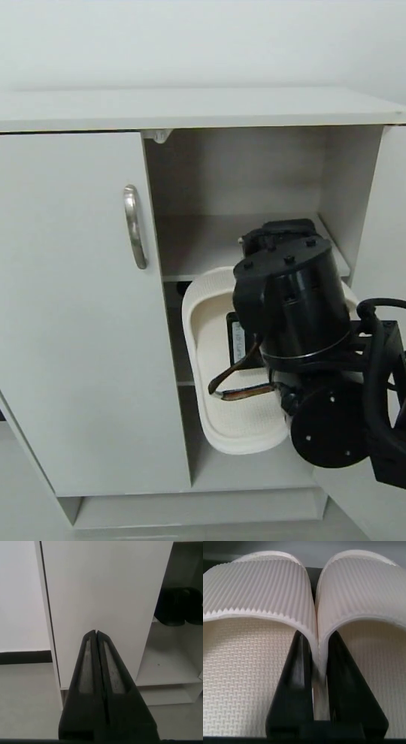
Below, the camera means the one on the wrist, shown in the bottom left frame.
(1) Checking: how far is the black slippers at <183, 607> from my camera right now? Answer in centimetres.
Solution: 50.2 centimeters
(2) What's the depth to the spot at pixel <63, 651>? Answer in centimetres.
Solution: 40.1 centimeters
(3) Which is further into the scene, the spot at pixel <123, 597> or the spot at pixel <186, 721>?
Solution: The spot at pixel <186, 721>
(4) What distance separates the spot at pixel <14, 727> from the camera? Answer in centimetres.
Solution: 53.4 centimeters
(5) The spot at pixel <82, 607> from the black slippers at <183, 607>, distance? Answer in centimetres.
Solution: 29.3 centimeters
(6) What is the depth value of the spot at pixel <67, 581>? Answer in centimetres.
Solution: 30.5 centimeters
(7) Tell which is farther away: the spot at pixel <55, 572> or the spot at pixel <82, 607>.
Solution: The spot at pixel <82, 607>
